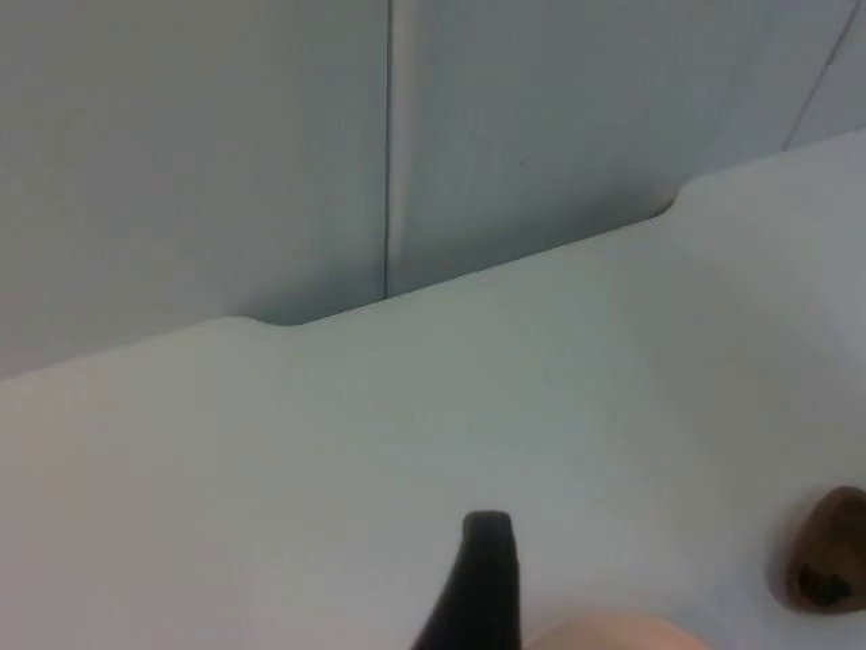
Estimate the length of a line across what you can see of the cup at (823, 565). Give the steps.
True size ≈ 7.7 cm
Opposite edges: (823, 497), (823, 612)
Size in pixels = 612 − 497 = 115 px
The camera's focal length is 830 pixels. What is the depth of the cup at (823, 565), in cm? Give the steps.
Distance = focal length × true size / size in pixels = 830 × 7.7 / 115 = 55.6 cm
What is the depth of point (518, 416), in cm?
59.5
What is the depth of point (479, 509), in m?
0.551
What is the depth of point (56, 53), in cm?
41.4
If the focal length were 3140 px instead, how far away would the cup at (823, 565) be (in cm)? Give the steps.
Distance = focal length × true size / size in pixels = 3140 × 7.7 / 115 = 210.2 cm
